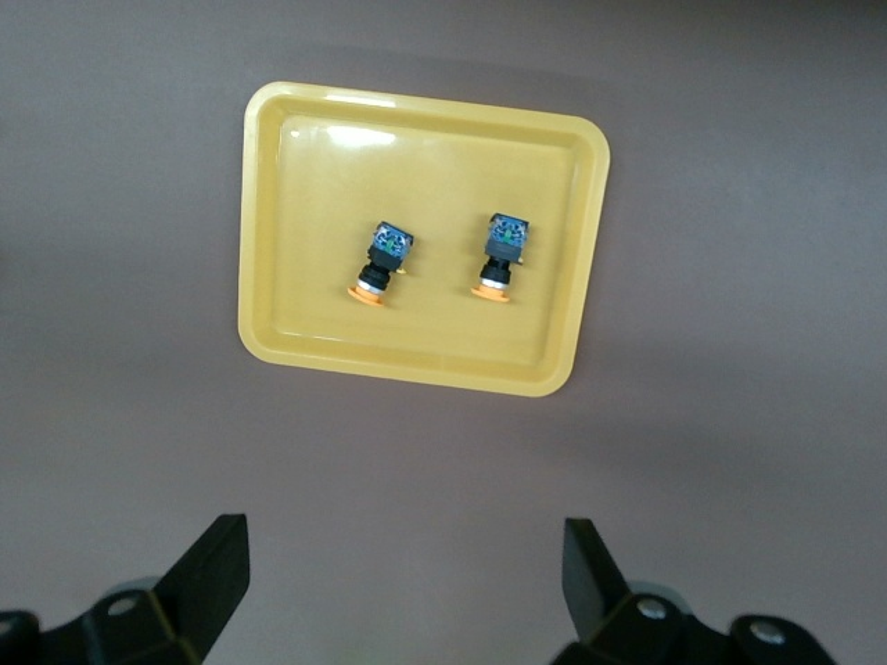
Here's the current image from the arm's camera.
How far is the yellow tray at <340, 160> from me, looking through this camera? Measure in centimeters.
Somewhere near 52.0 cm.
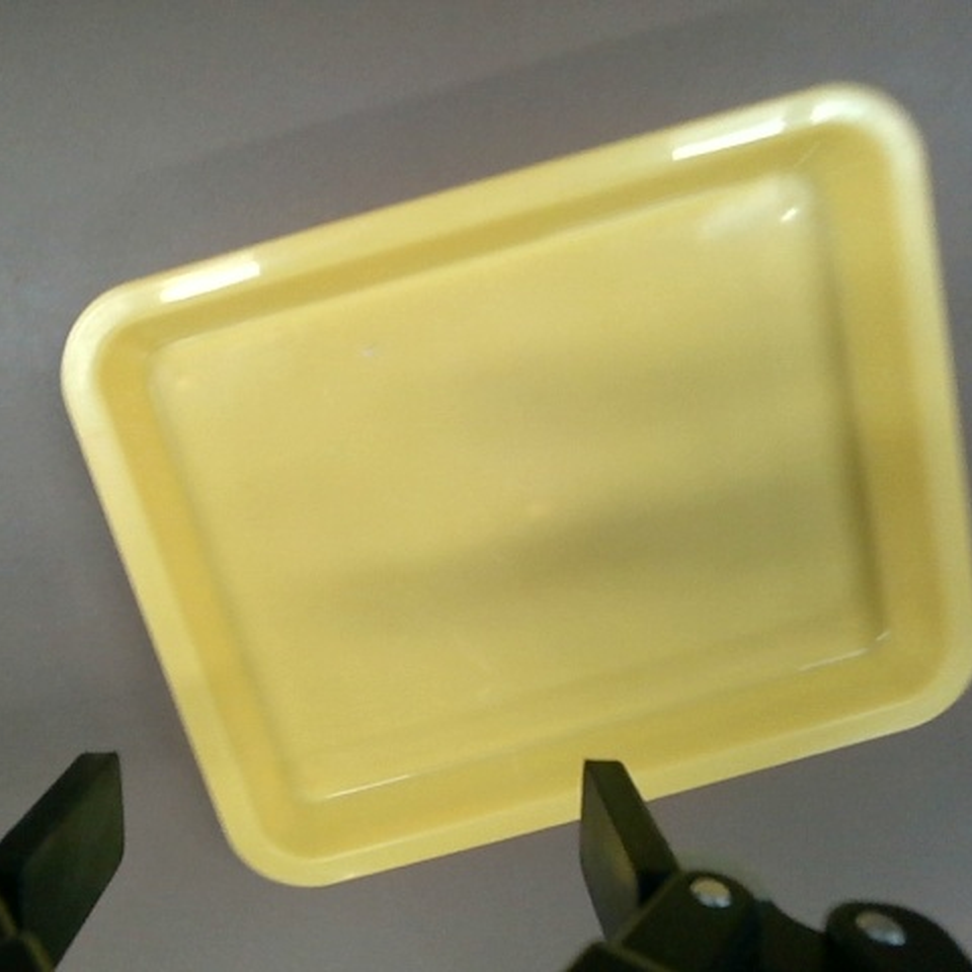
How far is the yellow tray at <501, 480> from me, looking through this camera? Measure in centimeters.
Somewhere near 34.0 cm.
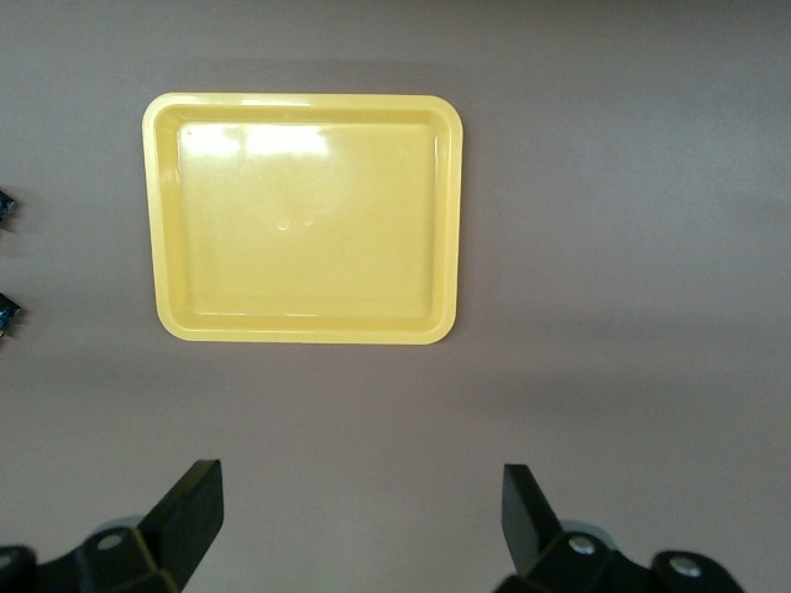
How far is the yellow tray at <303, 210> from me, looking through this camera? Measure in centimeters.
Somewhere near 53.9 cm.
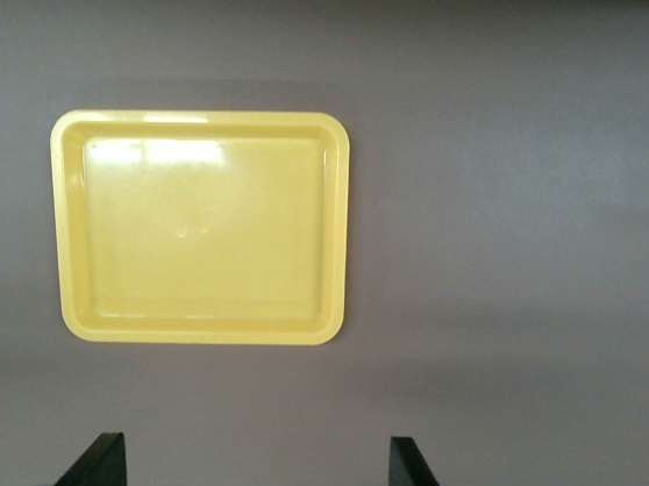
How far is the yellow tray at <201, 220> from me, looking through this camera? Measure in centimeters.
Somewhere near 54.1 cm.
